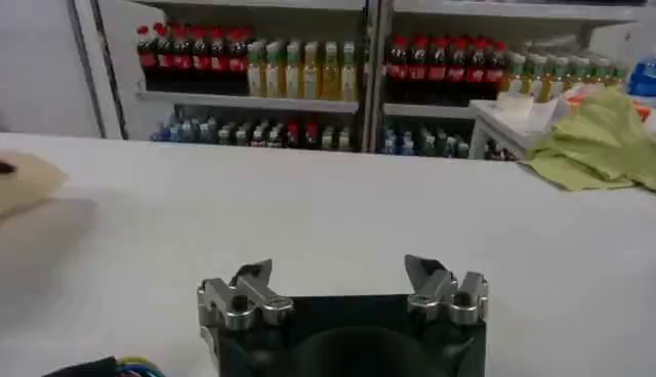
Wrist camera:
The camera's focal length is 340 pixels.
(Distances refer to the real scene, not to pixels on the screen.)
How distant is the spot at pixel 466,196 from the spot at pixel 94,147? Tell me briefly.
63.0 cm
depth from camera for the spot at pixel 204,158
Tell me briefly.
About 56.5 cm from the camera.
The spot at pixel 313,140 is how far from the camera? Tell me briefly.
Roughly 137.9 cm from the viewpoint.
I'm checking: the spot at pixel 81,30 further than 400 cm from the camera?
No.
